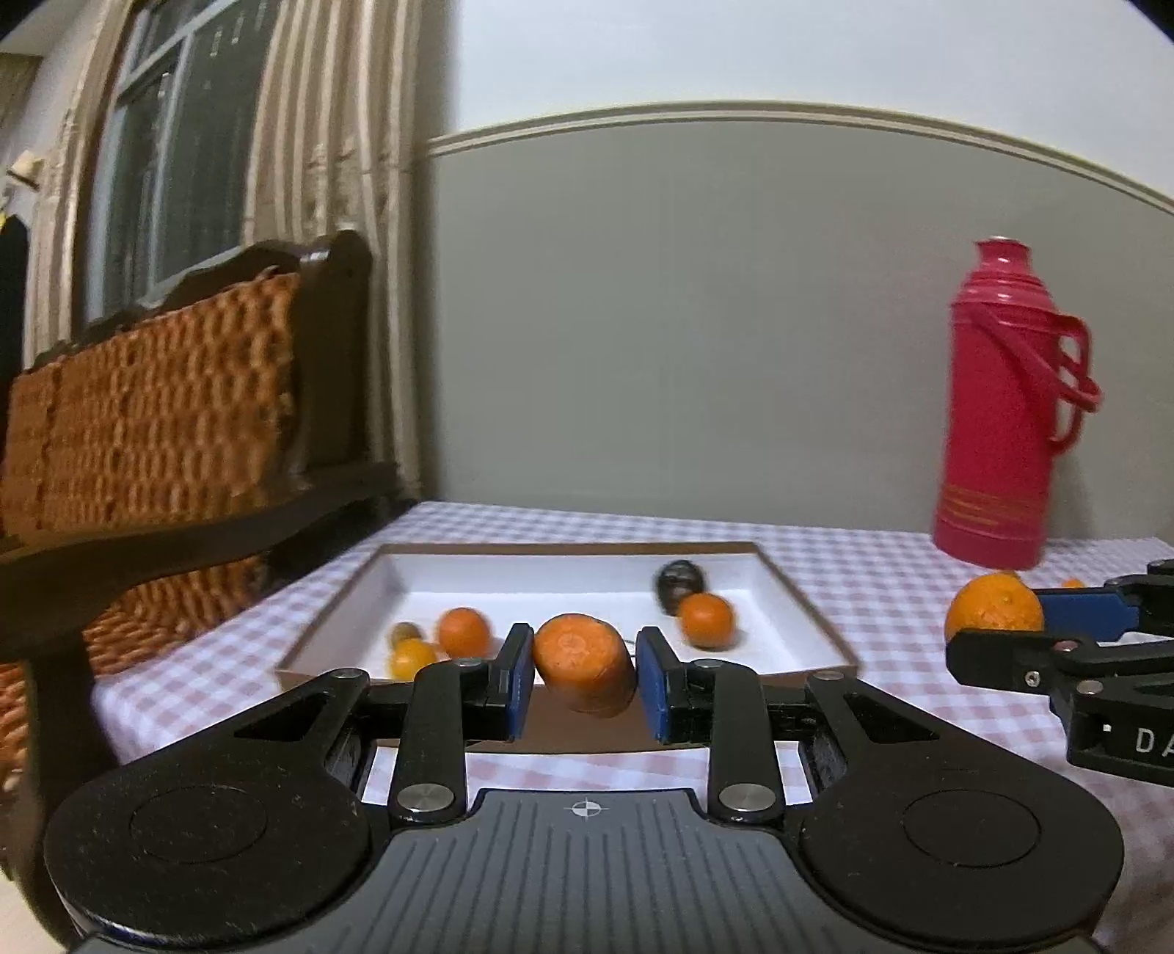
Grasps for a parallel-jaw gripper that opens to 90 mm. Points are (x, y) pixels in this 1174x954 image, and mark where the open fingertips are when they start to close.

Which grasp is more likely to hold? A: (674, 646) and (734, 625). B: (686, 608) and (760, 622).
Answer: A

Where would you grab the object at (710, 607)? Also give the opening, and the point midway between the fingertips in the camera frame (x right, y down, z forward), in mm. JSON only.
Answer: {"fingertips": [[670, 624], [747, 642]], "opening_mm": 61, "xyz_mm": [88, 94, 385]}

